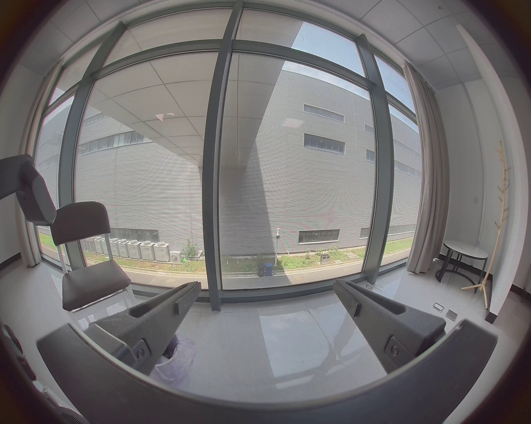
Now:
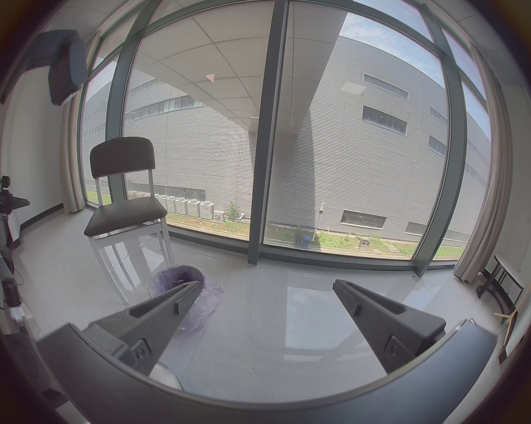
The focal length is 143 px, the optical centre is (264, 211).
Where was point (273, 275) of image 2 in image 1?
[237, 317]
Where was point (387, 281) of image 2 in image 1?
hidden
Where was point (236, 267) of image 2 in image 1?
[202, 317]
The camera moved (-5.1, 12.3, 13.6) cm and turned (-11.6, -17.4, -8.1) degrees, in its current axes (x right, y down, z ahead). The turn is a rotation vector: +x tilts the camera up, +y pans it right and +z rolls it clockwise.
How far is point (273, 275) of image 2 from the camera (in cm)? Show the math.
Same point in image 1: (237, 317)
Lens distortion: too large to triangulate
Depth ≈ 86.3 cm
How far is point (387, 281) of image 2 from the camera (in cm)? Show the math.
Same point in image 1: hidden, so can't triangulate
Depth ≈ 77.8 cm
